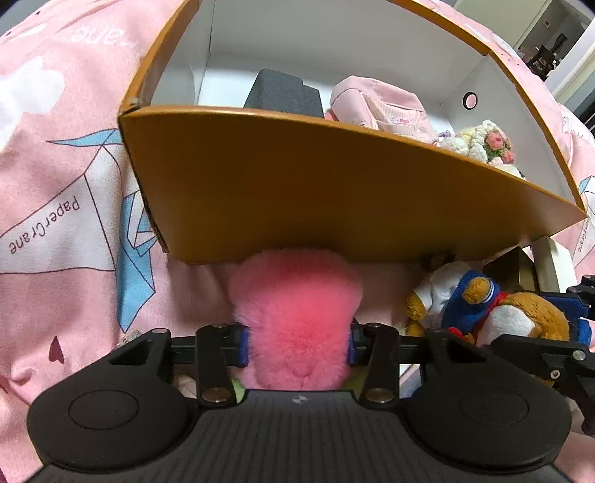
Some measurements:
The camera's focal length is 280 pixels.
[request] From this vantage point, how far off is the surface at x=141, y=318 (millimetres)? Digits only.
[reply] 134
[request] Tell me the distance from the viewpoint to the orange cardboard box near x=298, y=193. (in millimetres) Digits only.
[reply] 92
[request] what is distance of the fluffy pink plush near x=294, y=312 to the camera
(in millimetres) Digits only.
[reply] 108
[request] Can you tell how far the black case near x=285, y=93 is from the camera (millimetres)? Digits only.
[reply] 118
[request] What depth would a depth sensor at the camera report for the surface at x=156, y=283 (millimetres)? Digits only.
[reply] 146
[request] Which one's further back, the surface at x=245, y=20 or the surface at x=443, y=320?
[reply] surface at x=245, y=20
